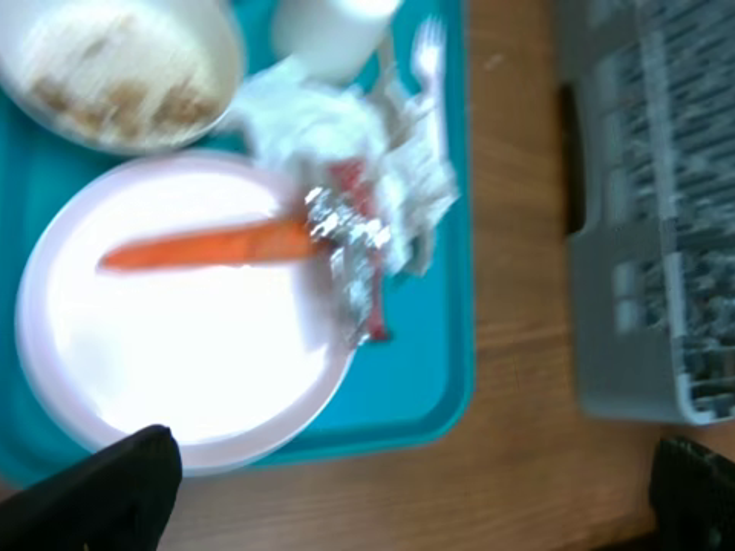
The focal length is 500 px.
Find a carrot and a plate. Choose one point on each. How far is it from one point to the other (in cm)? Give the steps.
Carrot: pixel (270, 242), depth ≈ 30.1 cm
Plate: pixel (202, 351), depth ≈ 30.2 cm
Gap in the image plane ≈ 7.8 cm
Depth gap = 30.2 − 30.1 = 0.1 cm
Total distance = √(gap in the image plane² + depth gap²) = √(7.8² + 0.1²) = 7.8 cm
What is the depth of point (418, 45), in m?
0.412
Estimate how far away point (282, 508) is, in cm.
32.1
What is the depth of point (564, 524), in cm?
44.1
